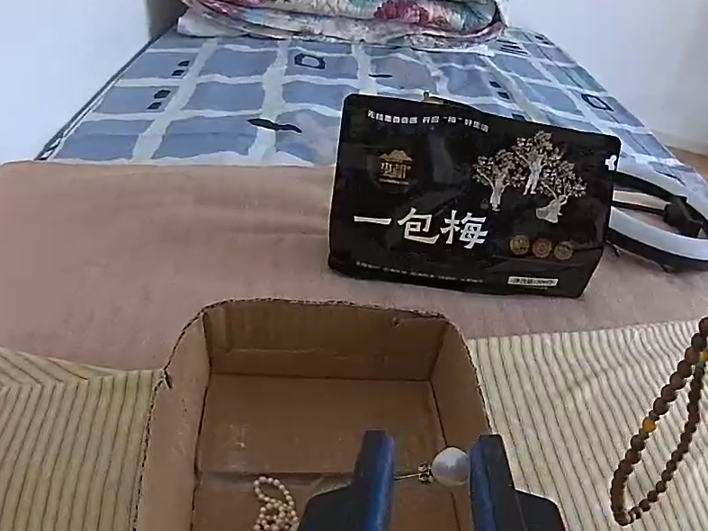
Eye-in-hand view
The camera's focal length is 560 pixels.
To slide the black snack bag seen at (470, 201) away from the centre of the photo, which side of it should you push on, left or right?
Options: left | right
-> left
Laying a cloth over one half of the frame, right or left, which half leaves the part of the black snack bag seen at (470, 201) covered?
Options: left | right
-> right
